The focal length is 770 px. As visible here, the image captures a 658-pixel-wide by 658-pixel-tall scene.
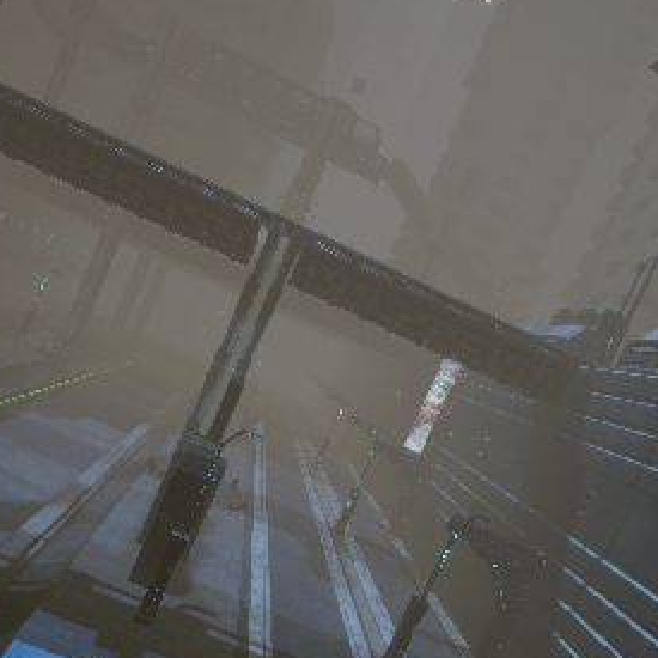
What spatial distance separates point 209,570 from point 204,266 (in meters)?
42.5

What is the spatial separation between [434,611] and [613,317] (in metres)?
17.6

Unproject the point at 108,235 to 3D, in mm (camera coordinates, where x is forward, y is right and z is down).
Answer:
(64287, -18057, -7038)

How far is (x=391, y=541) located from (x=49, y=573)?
2462 cm

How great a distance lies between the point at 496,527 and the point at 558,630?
8.27 m

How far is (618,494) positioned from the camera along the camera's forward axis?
24.2 meters

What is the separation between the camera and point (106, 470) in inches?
1288

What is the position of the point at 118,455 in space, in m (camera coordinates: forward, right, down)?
(36.06, -10.12, 6.30)

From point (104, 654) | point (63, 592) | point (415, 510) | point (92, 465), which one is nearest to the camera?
point (104, 654)

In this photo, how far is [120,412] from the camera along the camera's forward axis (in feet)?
167

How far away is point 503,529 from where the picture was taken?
30585 mm

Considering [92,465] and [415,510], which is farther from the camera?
[415,510]

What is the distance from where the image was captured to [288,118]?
77.4 meters

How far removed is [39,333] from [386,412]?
2911 centimetres

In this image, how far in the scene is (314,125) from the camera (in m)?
76.3

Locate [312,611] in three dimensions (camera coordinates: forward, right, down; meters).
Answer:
(25.00, -0.58, 9.77)

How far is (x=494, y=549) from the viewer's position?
25.9 meters

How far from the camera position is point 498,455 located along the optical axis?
116ft

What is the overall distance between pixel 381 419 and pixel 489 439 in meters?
26.4

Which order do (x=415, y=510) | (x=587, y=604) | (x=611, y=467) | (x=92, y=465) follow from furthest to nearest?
(x=415, y=510) > (x=92, y=465) > (x=611, y=467) > (x=587, y=604)

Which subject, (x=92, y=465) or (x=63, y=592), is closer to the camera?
(x=63, y=592)

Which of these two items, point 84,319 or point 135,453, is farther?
point 84,319

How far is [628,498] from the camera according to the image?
23556 millimetres
